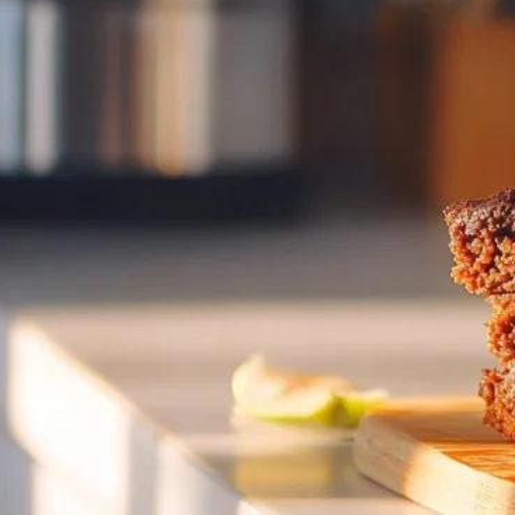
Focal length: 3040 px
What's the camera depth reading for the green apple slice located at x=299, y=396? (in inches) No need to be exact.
Roughly 34 inches
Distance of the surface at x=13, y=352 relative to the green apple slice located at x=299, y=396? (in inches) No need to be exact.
Roughly 7 inches
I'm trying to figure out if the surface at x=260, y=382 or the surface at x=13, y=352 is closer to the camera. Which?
The surface at x=260, y=382
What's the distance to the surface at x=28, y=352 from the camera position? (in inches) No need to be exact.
Roughly 39 inches
